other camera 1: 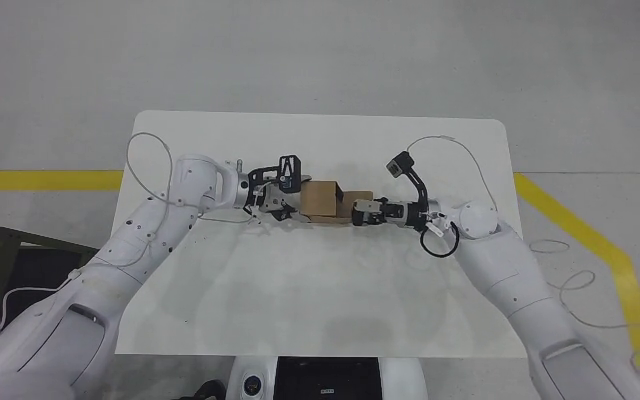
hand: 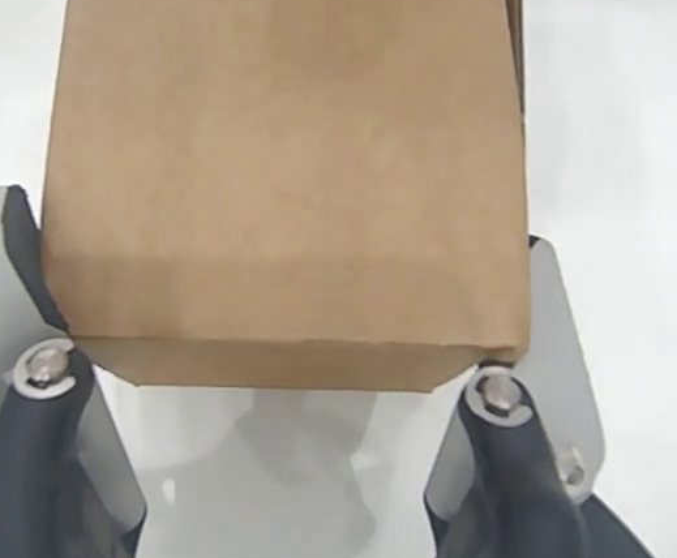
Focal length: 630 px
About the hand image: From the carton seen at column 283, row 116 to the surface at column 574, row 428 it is 2.6 inches.
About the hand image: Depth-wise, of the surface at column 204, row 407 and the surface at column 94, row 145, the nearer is the surface at column 94, row 145.
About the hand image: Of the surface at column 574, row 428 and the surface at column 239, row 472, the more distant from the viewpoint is the surface at column 239, row 472.
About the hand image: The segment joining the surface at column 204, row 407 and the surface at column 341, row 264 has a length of 3.6 inches.
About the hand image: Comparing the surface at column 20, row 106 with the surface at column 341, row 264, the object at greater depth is the surface at column 20, row 106.
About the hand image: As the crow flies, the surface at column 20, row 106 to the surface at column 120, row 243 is 4.9 inches.
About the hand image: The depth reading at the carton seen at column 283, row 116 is 4.0 inches.
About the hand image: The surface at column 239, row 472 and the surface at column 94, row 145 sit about 4.0 inches from each other.
